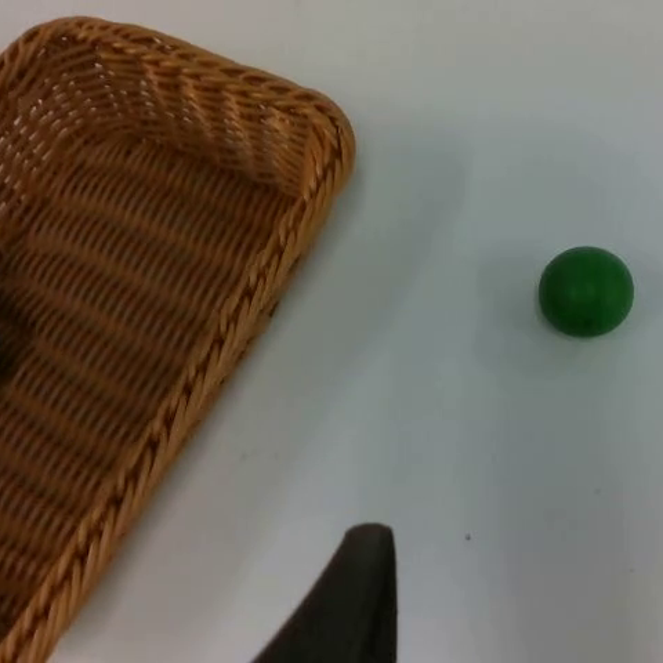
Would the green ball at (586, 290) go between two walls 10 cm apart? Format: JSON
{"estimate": true}
